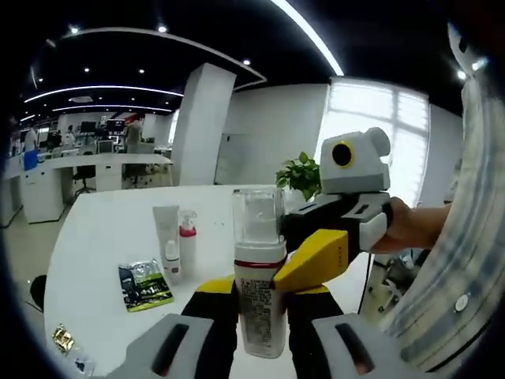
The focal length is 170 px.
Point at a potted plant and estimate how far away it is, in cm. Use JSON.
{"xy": [301, 174], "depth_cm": 99.3}
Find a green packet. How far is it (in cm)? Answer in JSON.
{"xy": [144, 287], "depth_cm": 26.9}
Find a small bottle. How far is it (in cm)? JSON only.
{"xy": [172, 257], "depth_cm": 29.7}
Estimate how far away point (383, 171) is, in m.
0.13
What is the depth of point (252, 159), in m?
3.21
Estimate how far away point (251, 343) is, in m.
0.09
